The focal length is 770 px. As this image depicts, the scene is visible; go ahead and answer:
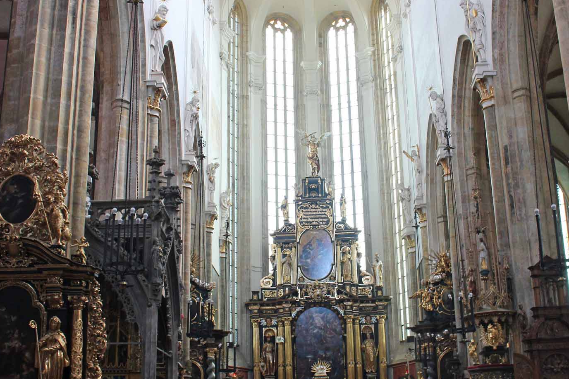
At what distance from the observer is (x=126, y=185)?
16887 mm

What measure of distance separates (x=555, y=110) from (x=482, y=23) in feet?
37.7

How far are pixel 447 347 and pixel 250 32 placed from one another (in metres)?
22.1

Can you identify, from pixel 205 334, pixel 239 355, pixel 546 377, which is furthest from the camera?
pixel 239 355

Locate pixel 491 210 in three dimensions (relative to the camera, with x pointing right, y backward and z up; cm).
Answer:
(578, -2155, -60)

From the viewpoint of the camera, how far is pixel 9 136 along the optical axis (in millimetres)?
11411

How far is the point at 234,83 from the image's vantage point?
37.9m

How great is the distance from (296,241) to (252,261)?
2.87 metres

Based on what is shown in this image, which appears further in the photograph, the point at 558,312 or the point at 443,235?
the point at 443,235

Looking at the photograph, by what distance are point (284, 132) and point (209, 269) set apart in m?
13.3

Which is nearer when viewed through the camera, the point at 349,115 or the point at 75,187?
the point at 75,187

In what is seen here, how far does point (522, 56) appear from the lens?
18.2m

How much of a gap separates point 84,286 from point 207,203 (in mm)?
17959

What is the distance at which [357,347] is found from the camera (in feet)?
107

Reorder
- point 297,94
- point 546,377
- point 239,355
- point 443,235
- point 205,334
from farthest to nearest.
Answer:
point 297,94
point 239,355
point 443,235
point 205,334
point 546,377

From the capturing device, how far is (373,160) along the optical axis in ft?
122

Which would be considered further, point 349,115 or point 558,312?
point 349,115

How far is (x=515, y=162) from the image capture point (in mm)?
17434

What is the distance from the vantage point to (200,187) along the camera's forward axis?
26.0m

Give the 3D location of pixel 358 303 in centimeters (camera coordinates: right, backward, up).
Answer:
(318, -3322, -489)

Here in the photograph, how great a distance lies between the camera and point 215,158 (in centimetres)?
3178

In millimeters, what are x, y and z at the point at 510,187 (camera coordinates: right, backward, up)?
(5041, -17183, 37)

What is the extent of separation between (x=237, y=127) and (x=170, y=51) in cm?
1609
